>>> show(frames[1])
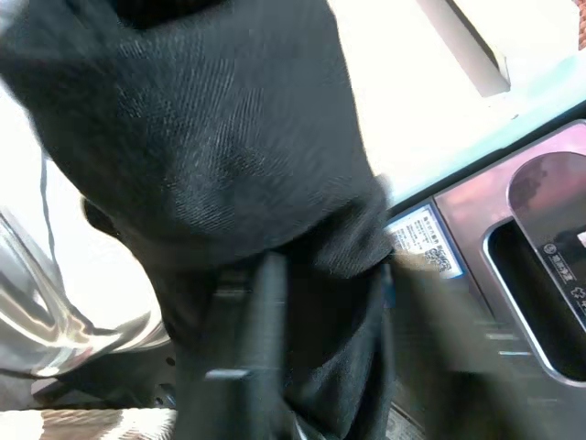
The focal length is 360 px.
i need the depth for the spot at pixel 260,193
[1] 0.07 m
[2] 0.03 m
[1]
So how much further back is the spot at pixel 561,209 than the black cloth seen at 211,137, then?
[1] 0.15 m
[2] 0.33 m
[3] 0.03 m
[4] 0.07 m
[1]
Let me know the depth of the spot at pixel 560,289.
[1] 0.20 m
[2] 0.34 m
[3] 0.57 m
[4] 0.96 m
[1]
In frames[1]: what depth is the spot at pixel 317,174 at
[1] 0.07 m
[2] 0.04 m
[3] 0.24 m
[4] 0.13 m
[1]
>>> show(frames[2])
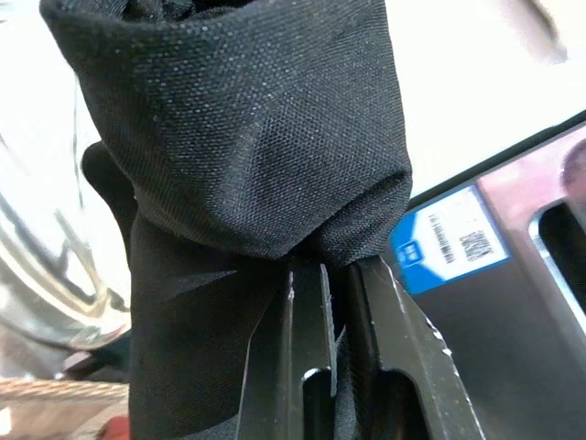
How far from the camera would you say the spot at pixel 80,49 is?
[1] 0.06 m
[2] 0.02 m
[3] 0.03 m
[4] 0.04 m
[1]
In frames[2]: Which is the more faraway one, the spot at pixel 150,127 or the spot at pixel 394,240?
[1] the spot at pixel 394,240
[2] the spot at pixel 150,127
[1]
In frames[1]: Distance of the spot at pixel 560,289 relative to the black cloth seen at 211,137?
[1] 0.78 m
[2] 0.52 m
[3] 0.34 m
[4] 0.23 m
[4]
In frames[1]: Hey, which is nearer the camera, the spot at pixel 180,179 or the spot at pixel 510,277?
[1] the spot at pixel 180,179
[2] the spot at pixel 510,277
[1]
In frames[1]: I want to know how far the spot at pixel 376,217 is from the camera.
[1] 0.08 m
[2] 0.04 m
[1]
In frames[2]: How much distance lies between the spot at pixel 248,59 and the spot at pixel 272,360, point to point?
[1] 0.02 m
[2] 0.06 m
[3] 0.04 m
[2]
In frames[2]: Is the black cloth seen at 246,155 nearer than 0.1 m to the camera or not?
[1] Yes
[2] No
[1]
